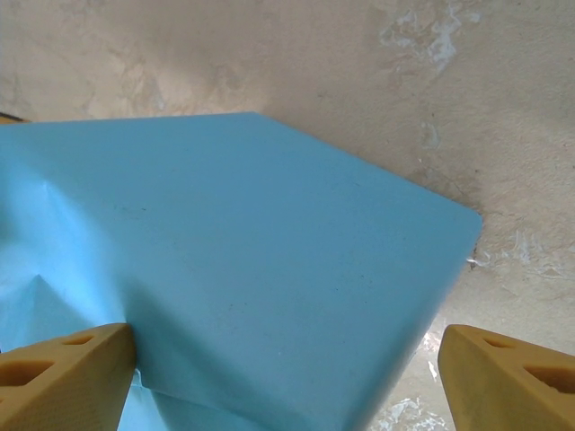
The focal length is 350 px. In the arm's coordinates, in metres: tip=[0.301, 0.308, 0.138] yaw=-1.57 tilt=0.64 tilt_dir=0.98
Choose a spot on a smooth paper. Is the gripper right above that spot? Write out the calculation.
Smooth paper: pixel (252, 269)
Where the gripper would land: (288, 340)
Offset right in the image ≈ -0.006 m
Offset up in the image ≈ 0.021 m
Image right, in the arm's axes = (cos(yaw), sin(yaw)) = (cos(-1.57), sin(-1.57)) = (0.001, -1.000)
Image up, in the arm's axes = (-sin(yaw), cos(yaw)) = (1.000, 0.001)
Move = offset right · image right + offset up · image up = -0.006 · (0.001, -1.000) + 0.021 · (1.000, 0.001) = (0.021, 0.006) m
Goal = tip + move = (0.301, 0.308) + (0.021, 0.006) = (0.322, 0.314) m
Length of the move = √(0.021² + 0.006²) = 0.022 m
Lined up (within 0.02 m)? 0.022 ≥ 0.02, so no
